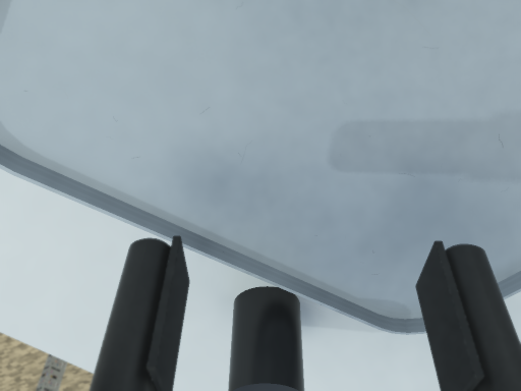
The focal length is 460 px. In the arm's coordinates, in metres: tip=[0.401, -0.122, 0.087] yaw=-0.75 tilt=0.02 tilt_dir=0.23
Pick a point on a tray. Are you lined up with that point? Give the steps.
Tray: at (280, 133)
Spot straight below the gripper: (297, 149)
Error right in the picture ≈ -0.006 m
Error up in the picture ≈ 0.008 m
Picture right, in the arm's axes = (cos(yaw), sin(yaw)) = (cos(-0.75), sin(-0.75)) = (0.732, -0.682)
Picture up, in the arm's axes = (-sin(yaw), cos(yaw)) = (0.682, 0.732)
Move = error right · picture right + error up · picture up = -0.006 · (0.732, -0.682) + 0.008 · (0.682, 0.732) = (0.001, 0.010) m
Goal = tip + move = (0.401, -0.122) + (0.001, 0.010) = (0.402, -0.112) m
Distance to move = √(0.001² + 0.010²) = 0.010 m
Lined up (within 0.02 m)? 0.010 < 0.02, so yes
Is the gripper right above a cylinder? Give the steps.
Cylinder: at (266, 341)
Spot straight below the gripper: (297, 149)
Error right in the picture ≈ -0.010 m
Error up in the picture ≈ -0.092 m
Picture right, in the arm's axes = (cos(yaw), sin(yaw)) = (cos(-0.75), sin(-0.75)) = (0.732, -0.682)
Picture up, in the arm's axes = (-sin(yaw), cos(yaw)) = (0.682, 0.732)
Move = error right · picture right + error up · picture up = -0.010 · (0.732, -0.682) + (-0.092) · (0.682, 0.732) = (-0.070, -0.061) m
Goal = tip + move = (0.401, -0.122) + (-0.070, -0.061) = (0.331, -0.183) m
Distance to move = √((-0.070)² + (-0.061)²) = 0.093 m
Lined up (within 0.02 m)? 0.093 ≥ 0.02, so no
